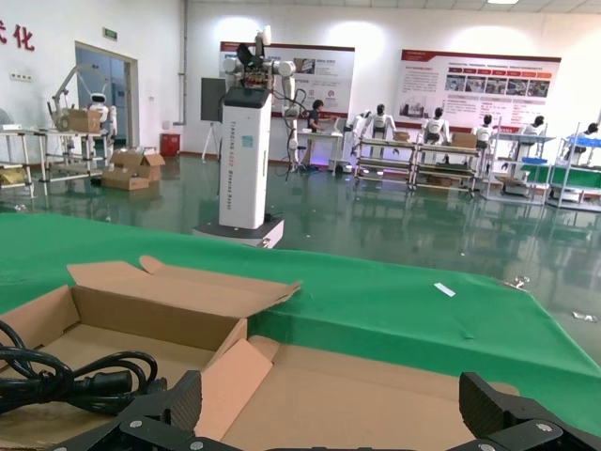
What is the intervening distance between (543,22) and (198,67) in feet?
19.054

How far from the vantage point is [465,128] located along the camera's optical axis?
6.201 metres

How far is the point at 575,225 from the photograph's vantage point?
453.1cm

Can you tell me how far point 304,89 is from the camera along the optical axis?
651.8 cm

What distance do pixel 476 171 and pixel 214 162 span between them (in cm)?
456.1

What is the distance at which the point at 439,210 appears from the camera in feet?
15.680

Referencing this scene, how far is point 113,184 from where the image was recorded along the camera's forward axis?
188.88 inches

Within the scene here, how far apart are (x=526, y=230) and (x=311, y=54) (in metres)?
4.409

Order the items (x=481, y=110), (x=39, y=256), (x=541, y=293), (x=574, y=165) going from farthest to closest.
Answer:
1. (x=481, y=110)
2. (x=574, y=165)
3. (x=541, y=293)
4. (x=39, y=256)

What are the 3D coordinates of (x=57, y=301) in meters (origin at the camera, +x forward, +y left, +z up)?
(0.465, 0.312, -0.094)

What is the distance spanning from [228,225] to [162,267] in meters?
2.009

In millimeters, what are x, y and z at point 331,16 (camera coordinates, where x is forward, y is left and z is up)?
(6190, -499, 3580)

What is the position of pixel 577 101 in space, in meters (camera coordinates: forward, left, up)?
(5.769, -4.355, 1.995)

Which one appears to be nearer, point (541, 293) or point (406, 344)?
point (406, 344)

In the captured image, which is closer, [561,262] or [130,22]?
[561,262]

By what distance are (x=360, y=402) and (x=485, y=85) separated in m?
6.844

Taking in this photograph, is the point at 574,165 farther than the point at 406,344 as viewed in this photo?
Yes

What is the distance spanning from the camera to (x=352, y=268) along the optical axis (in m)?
0.746

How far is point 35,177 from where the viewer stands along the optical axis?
4.526 meters

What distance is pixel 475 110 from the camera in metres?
6.123

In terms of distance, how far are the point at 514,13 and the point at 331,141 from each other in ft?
11.392

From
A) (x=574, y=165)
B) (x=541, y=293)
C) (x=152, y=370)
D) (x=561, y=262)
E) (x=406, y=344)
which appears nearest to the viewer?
(x=152, y=370)

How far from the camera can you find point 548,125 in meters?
5.918
